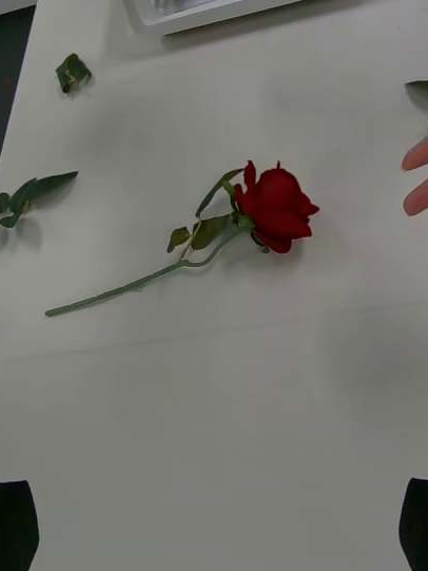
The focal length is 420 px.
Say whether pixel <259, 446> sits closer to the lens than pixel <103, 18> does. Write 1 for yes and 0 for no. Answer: 1
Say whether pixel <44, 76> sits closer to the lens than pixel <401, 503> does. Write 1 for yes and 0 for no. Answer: 0
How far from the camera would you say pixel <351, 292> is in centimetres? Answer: 39.4 centimeters
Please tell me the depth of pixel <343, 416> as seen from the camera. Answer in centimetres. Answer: 34.7 centimeters
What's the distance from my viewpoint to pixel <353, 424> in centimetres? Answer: 34.3 centimeters
